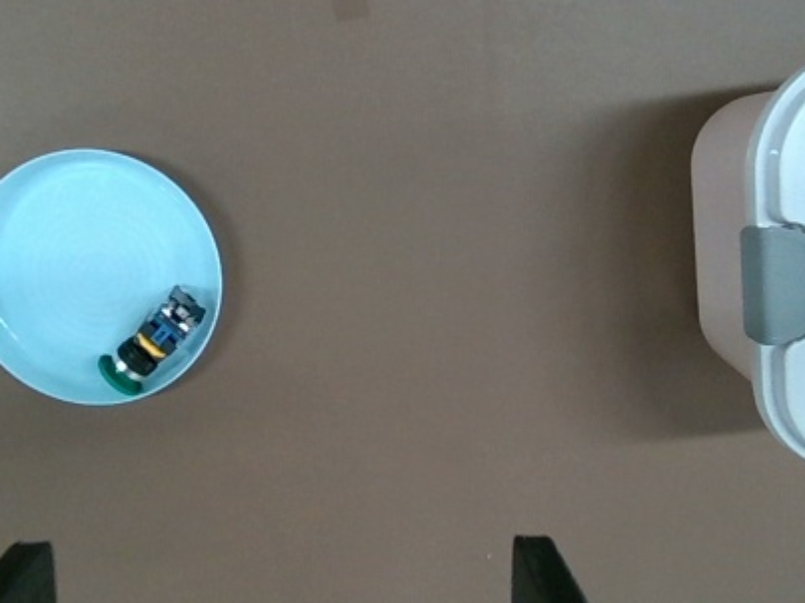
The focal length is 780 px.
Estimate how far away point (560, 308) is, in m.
0.570
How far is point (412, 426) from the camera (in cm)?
58.5
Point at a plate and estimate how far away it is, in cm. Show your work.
Location: (80, 242)
Edges: (91, 150), (91, 404)
Size in pixels = 404 - 150 = 254 px
Actual size ~ 18.3 cm
Distance from the camera = focal length * actual size / size in pixels = 780 * 18.3 / 254 = 56.2 cm
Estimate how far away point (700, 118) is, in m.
0.546
